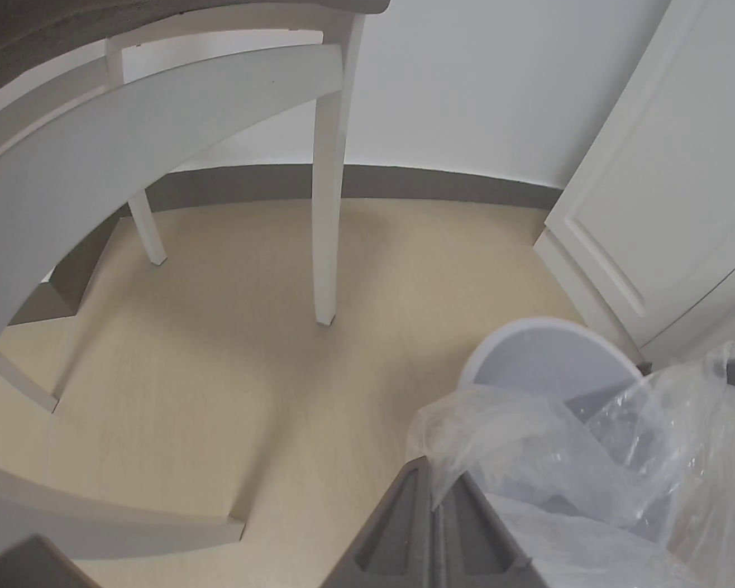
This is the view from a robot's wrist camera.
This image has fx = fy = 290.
front-most of the spot at pixel (x=375, y=471), the spot at pixel (x=256, y=307): The spot at pixel (x=375, y=471).
foreground pick, the spot at pixel (x=593, y=295) vs the spot at pixel (x=309, y=479): The spot at pixel (x=309, y=479).
the spot at pixel (x=222, y=339) distance to camera: 44.9 cm.
sensor-to-spot at pixel (x=338, y=192) distance: 31.8 cm.
distance from camera to the spot at pixel (x=257, y=176): 64.1 cm.
